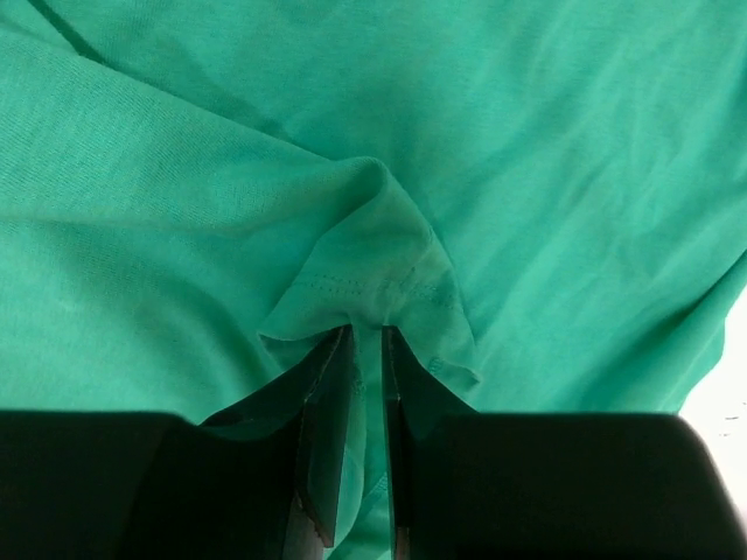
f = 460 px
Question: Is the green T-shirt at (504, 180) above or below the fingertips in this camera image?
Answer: above

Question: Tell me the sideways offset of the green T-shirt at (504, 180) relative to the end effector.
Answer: right by 4 cm

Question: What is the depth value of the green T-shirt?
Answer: 14 cm

